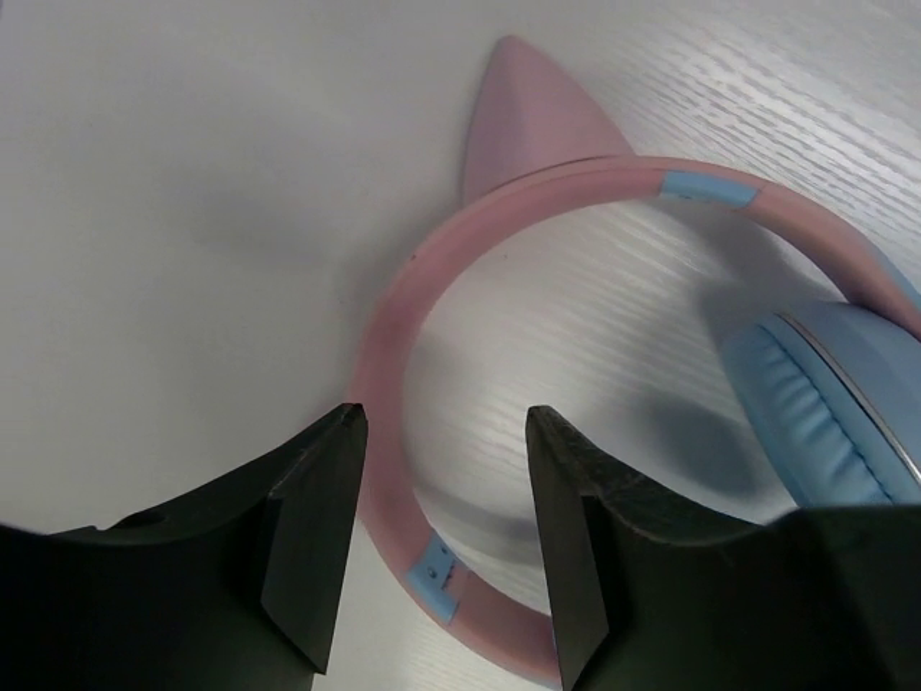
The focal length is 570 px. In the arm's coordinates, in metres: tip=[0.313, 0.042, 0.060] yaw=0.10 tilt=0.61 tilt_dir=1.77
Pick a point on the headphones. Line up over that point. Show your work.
Headphones: pixel (826, 385)
Where the gripper would land: (458, 359)
Offset right in the picture ≈ 0.093 m
Offset up in the picture ≈ 0.012 m (as if seen from straight overhead; perspective puts the point's pixel below the landing spot)
Picture right, in the arm's axes = (cos(yaw), sin(yaw)) = (cos(0.10), sin(0.10)) = (0.995, 0.100)
Picture up, in the arm's axes = (-sin(yaw), cos(yaw)) = (-0.100, 0.995)
Move = offset right · picture right + offset up · picture up = 0.093 · (0.995, 0.100) + 0.012 · (-0.100, 0.995) = (0.091, 0.021) m
Target = tip + move = (0.313, 0.042) + (0.091, 0.021) = (0.404, 0.063) m
Distance to move = √(0.091² + 0.021²) = 0.093 m
Lined up before the move (within 0.02 m)? 0.093 ≥ 0.02, so no
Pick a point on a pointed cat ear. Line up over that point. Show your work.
Pointed cat ear: pixel (536, 123)
Where the gripper would land: (458, 359)
Offset right in the picture ≈ 0.025 m
Offset up in the picture ≈ 0.076 m
Picture right, in the arm's axes = (cos(yaw), sin(yaw)) = (cos(0.10), sin(0.10)) = (0.995, 0.100)
Picture up, in the arm's axes = (-sin(yaw), cos(yaw)) = (-0.100, 0.995)
Move = offset right · picture right + offset up · picture up = 0.025 · (0.995, 0.100) + 0.076 · (-0.100, 0.995) = (0.017, 0.078) m
Target = tip + move = (0.313, 0.042) + (0.017, 0.078) = (0.330, 0.120) m
Distance to move = √(0.017² + 0.078²) = 0.080 m
Lined up before the move (within 0.02 m)? 0.080 ≥ 0.02, so no
